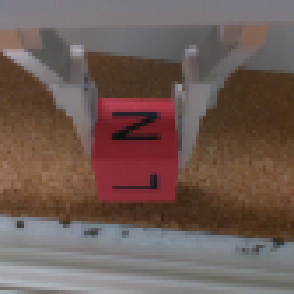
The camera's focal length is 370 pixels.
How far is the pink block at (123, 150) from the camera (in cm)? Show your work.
Actual size ≈ 3.7 cm
Edge pixels: (92, 150), (176, 150)
Size in the image = 176 - 92 = 84 px
Depth = focal length · actual size / size in the image = 370 · 3.7 / 84 = 16.3 cm
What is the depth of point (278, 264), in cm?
18.8
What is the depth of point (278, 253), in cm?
18.9
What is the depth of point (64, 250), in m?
0.18
